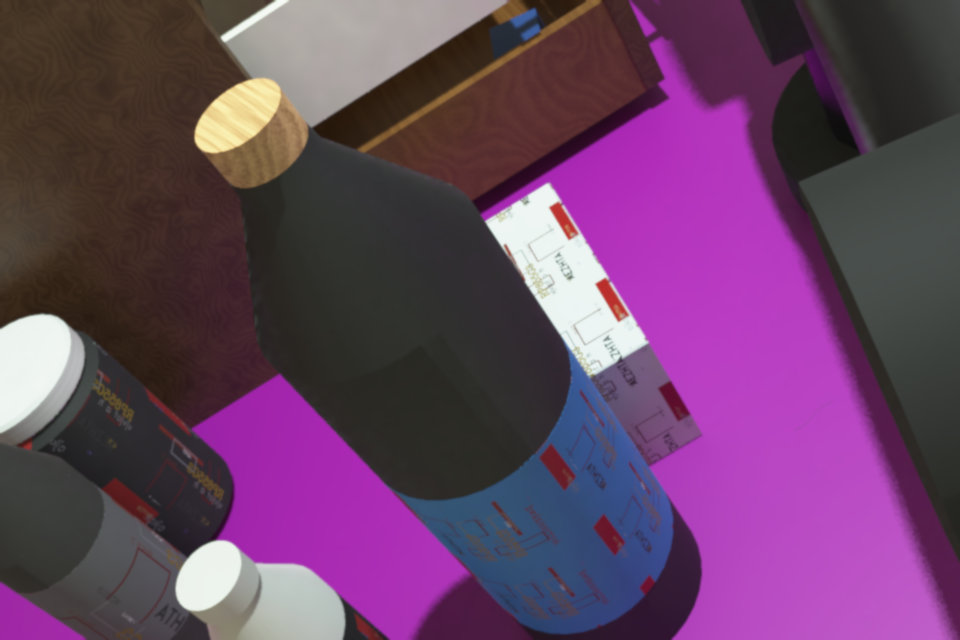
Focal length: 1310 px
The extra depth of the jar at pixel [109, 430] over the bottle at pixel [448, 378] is 0.234 metres.
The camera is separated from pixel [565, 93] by 0.760 metres.
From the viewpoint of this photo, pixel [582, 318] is 0.603 metres away.
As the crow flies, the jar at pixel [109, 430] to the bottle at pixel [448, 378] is 0.295 metres.
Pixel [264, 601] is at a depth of 0.519 metres.
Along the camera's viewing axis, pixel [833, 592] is 0.555 metres out.
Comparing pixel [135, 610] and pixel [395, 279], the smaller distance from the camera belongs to pixel [395, 279].
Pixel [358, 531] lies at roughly 0.691 metres from the camera.
